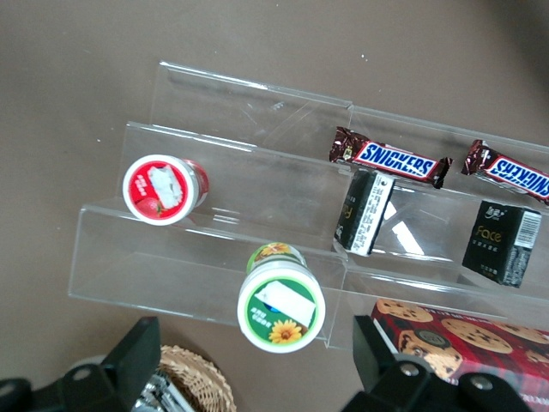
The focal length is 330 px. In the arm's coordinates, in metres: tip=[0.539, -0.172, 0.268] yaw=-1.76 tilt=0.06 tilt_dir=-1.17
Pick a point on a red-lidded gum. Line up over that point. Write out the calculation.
Red-lidded gum: at (164, 190)
Where the gripper would land: (258, 284)
Error right in the image ≈ -0.071 m
Error up in the image ≈ 0.059 m
Image right, in the arm's axes = (cos(yaw), sin(yaw)) = (cos(-1.76), sin(-1.76)) = (-0.188, -0.982)
Image up, in the arm's axes = (-sin(yaw), cos(yaw)) = (0.982, -0.188)
Move = error right · image right + error up · image up = -0.071 · (-0.188, -0.982) + 0.059 · (0.982, -0.188) = (0.071, 0.059) m
New position = tip + move = (0.539, -0.172) + (0.071, 0.059) = (0.610, -0.113) m
Distance to move = √(0.071² + 0.059²) = 0.092 m
Already lined up (within 0.02 m)? 0.092 ≥ 0.02, so no
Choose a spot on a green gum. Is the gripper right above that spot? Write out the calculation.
Green gum: at (282, 304)
Where the gripper would land: (258, 284)
Error right in the image ≈ 0.015 m
Error up in the image ≈ -0.013 m
Image right, in the arm's axes = (cos(yaw), sin(yaw)) = (cos(-1.76), sin(-1.76)) = (-0.188, -0.982)
Image up, in the arm's axes = (-sin(yaw), cos(yaw)) = (0.982, -0.188)
Move = error right · image right + error up · image up = 0.015 · (-0.188, -0.982) + (-0.013) · (0.982, -0.188) = (-0.016, -0.012) m
New position = tip + move = (0.539, -0.172) + (-0.016, -0.012) = (0.523, -0.184) m
Distance to move = √((-0.016)² + (-0.012)²) = 0.02000 m
Lined up (within 0.02 m)? 0.02000 ≥ 0.02, so no
